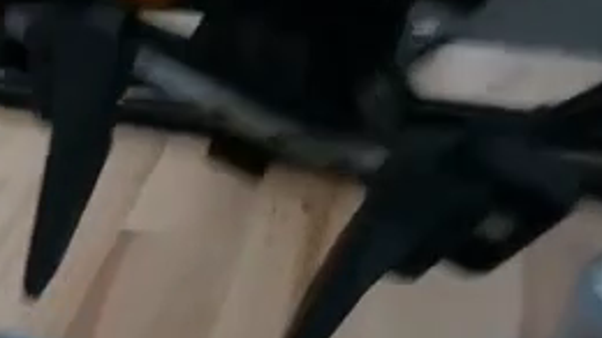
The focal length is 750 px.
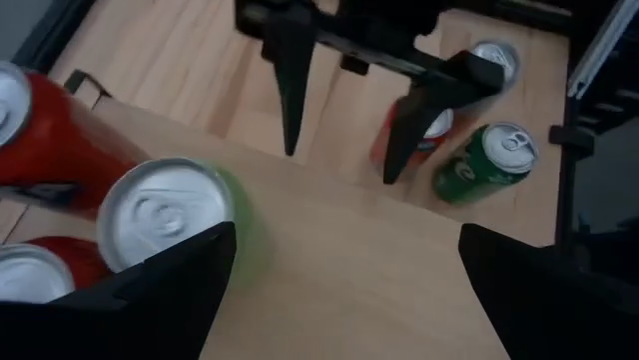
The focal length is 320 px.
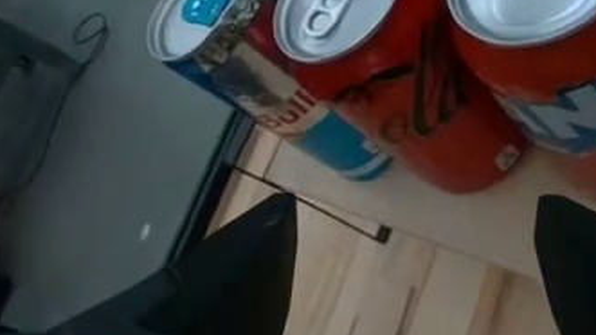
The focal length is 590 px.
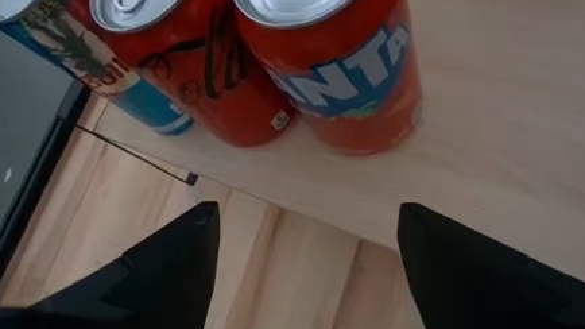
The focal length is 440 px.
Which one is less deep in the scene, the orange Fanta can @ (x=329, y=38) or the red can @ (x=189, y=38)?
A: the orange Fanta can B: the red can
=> A
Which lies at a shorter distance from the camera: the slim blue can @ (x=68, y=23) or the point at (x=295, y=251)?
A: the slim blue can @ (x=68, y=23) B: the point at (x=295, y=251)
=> A
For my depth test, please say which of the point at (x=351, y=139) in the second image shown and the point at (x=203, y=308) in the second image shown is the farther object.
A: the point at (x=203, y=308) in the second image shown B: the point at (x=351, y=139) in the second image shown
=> B
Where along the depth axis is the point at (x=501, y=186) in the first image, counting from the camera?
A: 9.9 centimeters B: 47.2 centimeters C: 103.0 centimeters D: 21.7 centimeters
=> D
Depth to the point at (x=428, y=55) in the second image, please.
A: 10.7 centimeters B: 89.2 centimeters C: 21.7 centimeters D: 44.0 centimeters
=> C
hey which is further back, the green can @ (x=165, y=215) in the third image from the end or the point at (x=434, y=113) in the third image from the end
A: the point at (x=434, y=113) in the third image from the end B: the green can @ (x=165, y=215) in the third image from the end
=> A
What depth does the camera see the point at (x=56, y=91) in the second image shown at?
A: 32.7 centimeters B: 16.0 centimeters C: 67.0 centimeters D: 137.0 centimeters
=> B
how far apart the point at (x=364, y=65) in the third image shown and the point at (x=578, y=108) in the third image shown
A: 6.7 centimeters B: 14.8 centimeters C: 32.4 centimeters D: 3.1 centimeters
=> A
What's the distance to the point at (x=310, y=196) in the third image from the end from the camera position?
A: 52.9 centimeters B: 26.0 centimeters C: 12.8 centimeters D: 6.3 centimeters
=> B
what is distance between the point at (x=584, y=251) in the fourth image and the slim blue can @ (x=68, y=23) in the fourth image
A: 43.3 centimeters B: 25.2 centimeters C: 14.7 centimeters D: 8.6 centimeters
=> B
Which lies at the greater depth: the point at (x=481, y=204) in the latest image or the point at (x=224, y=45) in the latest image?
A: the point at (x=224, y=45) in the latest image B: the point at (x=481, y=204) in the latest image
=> B
